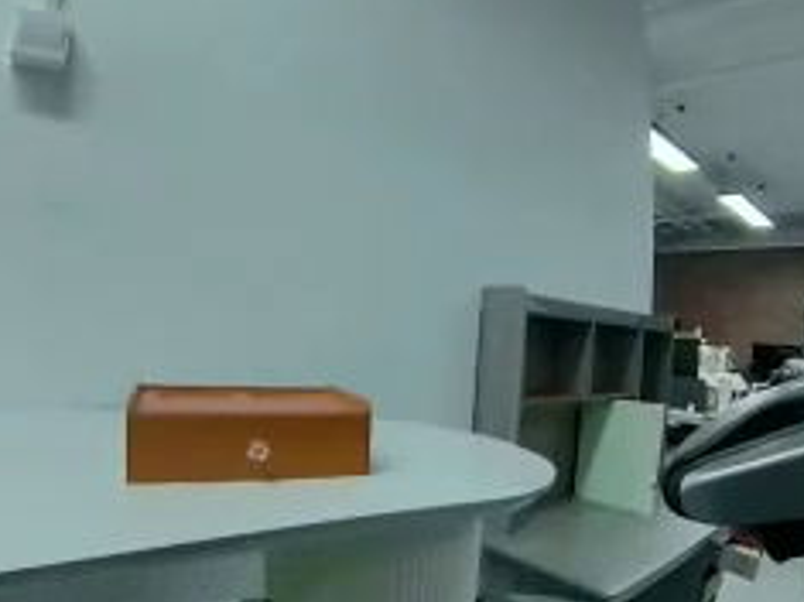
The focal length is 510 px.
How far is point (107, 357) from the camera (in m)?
0.78
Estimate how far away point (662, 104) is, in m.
2.94
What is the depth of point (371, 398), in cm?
107.7
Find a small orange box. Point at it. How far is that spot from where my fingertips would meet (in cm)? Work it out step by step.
Where the fingertips would meet: pixel (396, 595), depth ≈ 11.0 cm
Small orange box: pixel (186, 429), depth ≈ 45.9 cm
Ahead = object depth - fingertip depth = 45.9 - 11.0 = 34.9 cm
Right of the fingertips ≈ -16.9 cm
Down from the fingertips ≈ 1.2 cm
Total distance = √(ahead² + right² + down²) = √(34.9² + (-16.9)² + 1.2²) = 38.8 cm
